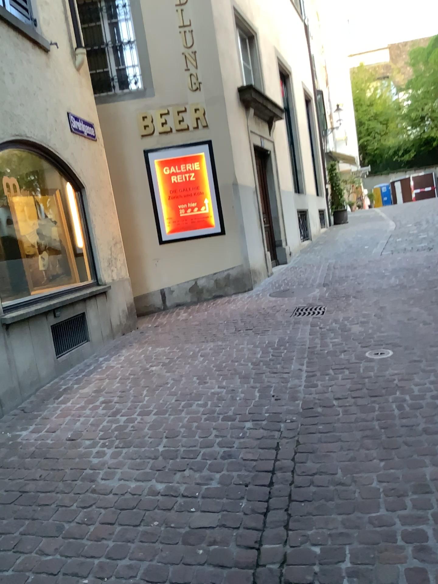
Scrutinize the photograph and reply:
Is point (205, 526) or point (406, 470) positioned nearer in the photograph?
point (205, 526)

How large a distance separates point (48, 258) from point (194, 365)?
67.9 inches

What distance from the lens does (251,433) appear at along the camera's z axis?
2838 millimetres

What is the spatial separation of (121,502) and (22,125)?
341 centimetres

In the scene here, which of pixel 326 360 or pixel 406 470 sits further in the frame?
pixel 326 360

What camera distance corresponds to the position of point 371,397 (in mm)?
3088

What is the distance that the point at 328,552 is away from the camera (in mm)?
1830

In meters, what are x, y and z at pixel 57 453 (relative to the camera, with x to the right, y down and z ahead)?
(-0.94, 0.98, 2.84)

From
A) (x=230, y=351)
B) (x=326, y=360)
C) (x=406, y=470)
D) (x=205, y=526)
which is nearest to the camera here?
(x=205, y=526)

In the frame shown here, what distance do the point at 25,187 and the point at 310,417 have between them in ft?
10.3

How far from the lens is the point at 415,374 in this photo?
3299 millimetres

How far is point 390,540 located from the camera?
1.84 meters

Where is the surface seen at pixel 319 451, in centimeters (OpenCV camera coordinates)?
(53, 86, 254)

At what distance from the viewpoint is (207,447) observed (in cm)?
273

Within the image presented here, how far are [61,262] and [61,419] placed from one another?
1.94 m

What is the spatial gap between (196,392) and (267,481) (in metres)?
1.31

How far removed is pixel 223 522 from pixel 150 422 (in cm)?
117

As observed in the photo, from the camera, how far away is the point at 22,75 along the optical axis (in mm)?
4359

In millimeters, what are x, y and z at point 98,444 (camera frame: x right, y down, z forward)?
(-712, 946, 2900)

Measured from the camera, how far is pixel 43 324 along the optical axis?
4.21m

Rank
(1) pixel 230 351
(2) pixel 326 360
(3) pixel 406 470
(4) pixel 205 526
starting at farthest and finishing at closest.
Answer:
1. (1) pixel 230 351
2. (2) pixel 326 360
3. (3) pixel 406 470
4. (4) pixel 205 526

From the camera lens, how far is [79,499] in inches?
92.7
